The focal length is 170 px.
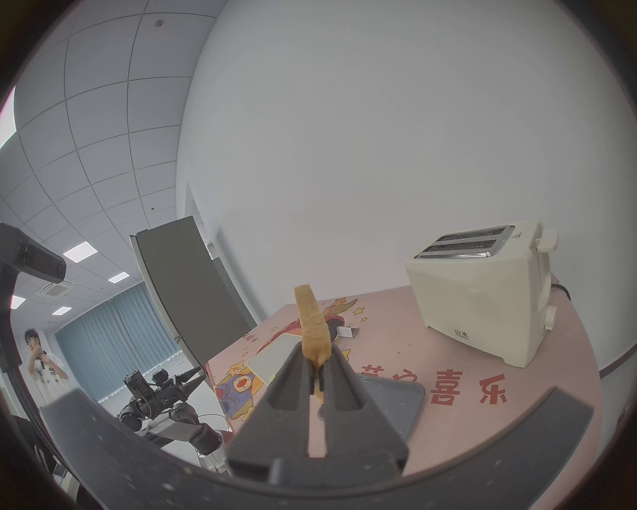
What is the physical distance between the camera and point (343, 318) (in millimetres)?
509

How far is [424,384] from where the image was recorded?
19.4 centimetres

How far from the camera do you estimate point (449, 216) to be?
339mm

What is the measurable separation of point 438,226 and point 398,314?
0.238 meters

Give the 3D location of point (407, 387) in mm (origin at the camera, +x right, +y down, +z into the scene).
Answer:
(134, 202, 202)

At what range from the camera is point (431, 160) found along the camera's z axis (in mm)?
329

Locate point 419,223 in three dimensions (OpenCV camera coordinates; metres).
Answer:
(0.251, -0.074, 0.389)

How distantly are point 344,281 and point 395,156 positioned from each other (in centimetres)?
41.1

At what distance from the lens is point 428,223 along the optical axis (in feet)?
1.231

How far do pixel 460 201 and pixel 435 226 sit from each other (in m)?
0.084

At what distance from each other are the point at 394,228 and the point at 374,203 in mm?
88

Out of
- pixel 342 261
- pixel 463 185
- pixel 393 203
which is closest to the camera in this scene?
pixel 463 185

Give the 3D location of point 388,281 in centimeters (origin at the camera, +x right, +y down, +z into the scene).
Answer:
(20.5, 8.3, 48.7)

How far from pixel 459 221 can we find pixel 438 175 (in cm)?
11.7

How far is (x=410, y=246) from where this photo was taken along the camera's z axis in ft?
1.375

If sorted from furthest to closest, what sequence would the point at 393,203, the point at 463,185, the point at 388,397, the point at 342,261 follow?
the point at 342,261, the point at 393,203, the point at 463,185, the point at 388,397

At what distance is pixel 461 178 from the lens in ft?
0.977

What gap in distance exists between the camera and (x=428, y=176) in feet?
1.130

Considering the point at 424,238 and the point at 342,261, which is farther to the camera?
the point at 342,261

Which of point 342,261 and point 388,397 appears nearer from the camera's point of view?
point 388,397

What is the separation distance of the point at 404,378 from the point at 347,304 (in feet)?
1.178

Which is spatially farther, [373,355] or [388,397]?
[373,355]

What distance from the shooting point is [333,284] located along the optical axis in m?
0.621
